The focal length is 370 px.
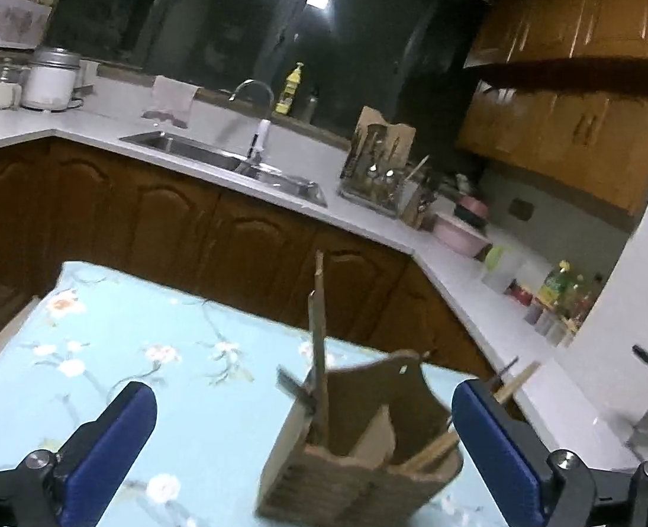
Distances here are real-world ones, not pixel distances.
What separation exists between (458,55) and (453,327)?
5.232 ft

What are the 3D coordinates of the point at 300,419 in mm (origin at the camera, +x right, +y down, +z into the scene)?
(-16, 116, 254)

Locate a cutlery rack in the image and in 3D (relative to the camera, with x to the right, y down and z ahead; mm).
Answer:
[378,169], at (242, -413, 1564)

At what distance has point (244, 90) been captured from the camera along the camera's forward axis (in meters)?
1.55

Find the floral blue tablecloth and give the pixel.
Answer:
(129, 376)

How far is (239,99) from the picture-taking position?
1566mm

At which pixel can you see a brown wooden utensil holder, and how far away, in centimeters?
(366, 465), 25.0 centimeters

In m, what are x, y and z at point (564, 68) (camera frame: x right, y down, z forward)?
(0.883, -0.711, 0.973)

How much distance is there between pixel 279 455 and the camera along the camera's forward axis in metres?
0.28

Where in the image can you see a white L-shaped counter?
(378, 228)

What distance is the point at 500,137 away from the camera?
1415 millimetres

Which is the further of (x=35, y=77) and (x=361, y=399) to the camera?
(x=35, y=77)

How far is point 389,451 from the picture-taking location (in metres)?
0.25

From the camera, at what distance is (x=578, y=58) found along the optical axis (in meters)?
0.85

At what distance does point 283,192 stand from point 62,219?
2.877 ft

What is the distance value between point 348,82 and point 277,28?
0.47 metres

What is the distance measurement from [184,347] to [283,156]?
1379 mm

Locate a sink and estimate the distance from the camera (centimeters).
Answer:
(224, 154), 154.9 centimeters

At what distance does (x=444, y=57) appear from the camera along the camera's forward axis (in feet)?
5.62

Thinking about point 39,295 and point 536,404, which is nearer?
point 536,404

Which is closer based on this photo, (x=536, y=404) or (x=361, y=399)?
(x=361, y=399)

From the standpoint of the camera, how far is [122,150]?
42.32 inches
